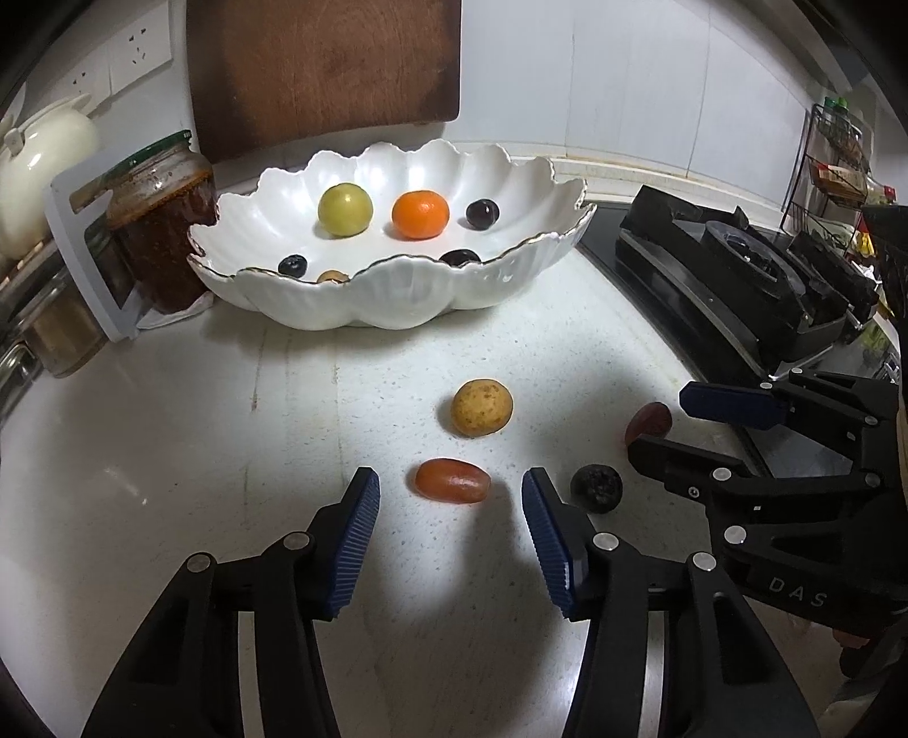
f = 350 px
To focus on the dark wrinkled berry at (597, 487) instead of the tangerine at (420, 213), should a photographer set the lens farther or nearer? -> nearer
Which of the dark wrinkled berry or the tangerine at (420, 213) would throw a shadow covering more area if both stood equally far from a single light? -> the tangerine
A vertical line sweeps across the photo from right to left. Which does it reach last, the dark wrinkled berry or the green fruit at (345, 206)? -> the green fruit
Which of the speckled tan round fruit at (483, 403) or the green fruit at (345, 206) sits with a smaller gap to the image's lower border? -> the speckled tan round fruit
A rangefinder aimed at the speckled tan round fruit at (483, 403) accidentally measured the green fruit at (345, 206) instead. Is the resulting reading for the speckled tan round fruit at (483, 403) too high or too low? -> too high
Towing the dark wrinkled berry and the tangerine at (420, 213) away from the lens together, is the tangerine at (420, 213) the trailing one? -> no
